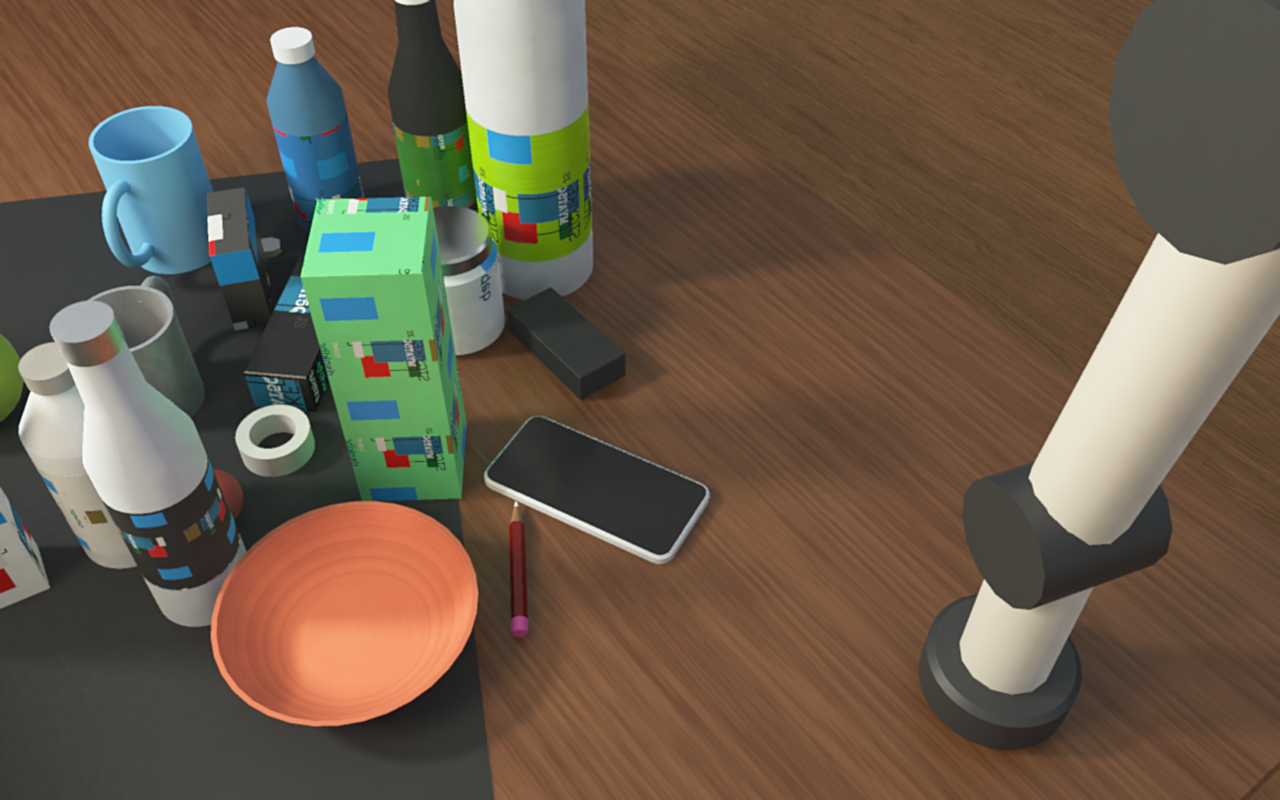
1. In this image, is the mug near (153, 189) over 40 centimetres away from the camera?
Yes
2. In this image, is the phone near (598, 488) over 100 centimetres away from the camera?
No
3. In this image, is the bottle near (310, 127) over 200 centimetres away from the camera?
No
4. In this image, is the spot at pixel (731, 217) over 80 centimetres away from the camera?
Yes
